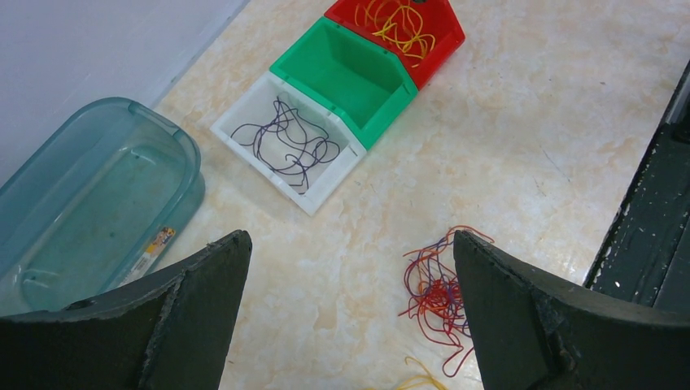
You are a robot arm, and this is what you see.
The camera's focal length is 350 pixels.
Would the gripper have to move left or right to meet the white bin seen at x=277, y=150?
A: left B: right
A

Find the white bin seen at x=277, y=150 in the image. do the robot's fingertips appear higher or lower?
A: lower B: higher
A

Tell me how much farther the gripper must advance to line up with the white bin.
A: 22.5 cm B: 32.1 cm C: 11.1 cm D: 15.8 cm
B

